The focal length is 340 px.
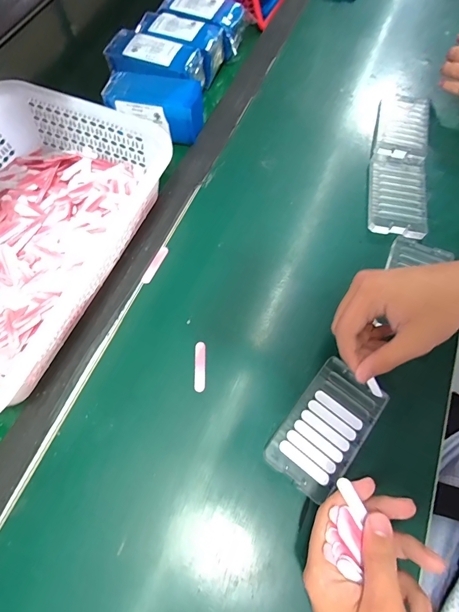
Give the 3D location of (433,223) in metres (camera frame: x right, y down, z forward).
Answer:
(0.262, -0.106, 0.438)

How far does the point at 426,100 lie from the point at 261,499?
0.59m

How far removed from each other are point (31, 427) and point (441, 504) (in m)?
0.41

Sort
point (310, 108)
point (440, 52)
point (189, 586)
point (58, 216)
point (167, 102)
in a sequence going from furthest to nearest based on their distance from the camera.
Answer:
point (440, 52)
point (310, 108)
point (167, 102)
point (58, 216)
point (189, 586)

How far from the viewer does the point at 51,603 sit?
0.28 metres

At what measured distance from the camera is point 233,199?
44.7cm

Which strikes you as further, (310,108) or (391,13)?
(391,13)

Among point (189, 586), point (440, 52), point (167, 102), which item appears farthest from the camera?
point (440, 52)

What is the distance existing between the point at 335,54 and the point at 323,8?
0.15 m

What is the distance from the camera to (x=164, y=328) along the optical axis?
372mm

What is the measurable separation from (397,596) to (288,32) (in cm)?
77.0

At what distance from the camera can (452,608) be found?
29.0 cm

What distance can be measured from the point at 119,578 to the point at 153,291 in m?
0.27

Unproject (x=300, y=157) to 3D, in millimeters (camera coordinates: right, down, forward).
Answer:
(99, -209, 479)

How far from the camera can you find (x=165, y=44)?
485 mm

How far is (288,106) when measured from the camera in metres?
0.52

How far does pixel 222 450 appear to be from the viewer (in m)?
0.33

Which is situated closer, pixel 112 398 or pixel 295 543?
pixel 295 543

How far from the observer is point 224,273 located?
40.0cm

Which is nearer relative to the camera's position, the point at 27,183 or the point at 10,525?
the point at 10,525

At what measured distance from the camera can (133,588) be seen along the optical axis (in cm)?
28.6

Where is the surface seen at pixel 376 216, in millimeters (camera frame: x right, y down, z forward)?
(183, -112, 426)

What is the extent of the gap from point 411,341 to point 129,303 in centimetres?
28.6
